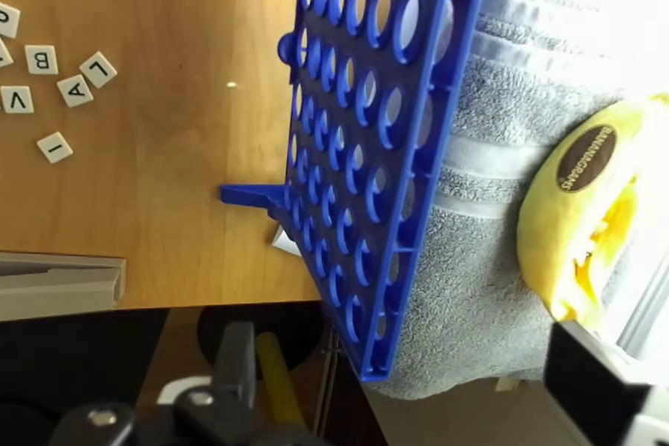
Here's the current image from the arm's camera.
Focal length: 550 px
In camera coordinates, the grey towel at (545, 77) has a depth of 37.9 cm.
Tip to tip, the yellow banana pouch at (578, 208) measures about 16.3 cm.
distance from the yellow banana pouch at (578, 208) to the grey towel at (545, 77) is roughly 10.1 cm
